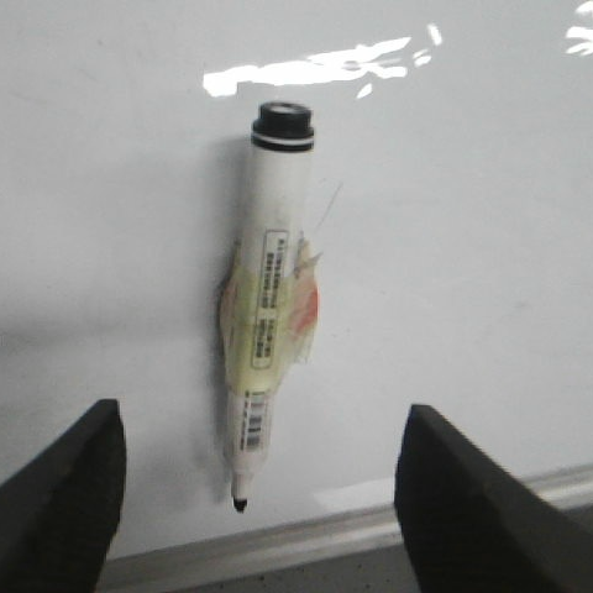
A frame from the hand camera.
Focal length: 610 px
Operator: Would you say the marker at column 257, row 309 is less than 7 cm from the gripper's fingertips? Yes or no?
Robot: Yes.
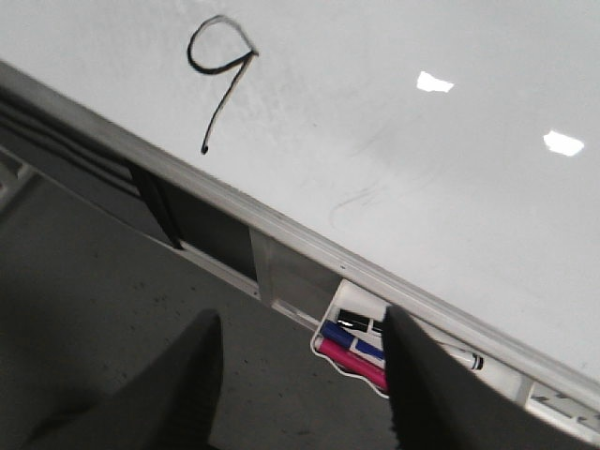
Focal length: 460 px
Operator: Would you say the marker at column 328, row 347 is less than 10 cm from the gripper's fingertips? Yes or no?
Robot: No.
